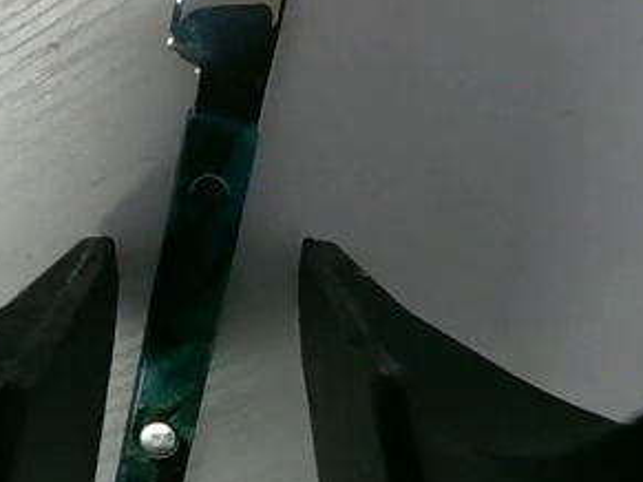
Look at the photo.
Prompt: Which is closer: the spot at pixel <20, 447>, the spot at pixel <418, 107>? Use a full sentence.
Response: Of the two, the spot at pixel <20, 447> and the spot at pixel <418, 107>, the one nearest the camera is the spot at pixel <20, 447>.

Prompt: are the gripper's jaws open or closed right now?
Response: the jaws are open.

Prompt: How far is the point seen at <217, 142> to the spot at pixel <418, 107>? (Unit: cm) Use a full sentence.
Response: Between the point seen at <217, 142> and the spot at pixel <418, 107>, the distance is 3 centimetres.

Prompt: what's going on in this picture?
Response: a dark green handled tool with a silver rivet lies on a pale grey surface between two black gripper fingers.

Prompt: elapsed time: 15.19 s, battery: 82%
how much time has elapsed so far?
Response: 15.19 seconds have elapsed.

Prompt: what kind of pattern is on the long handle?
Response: dark, marbled swirls

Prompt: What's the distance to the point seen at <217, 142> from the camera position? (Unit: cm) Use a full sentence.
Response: From the lens, the point seen at <217, 142> is about 14 centimetres away.

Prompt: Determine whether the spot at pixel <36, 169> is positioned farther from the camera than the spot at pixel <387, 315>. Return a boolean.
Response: true

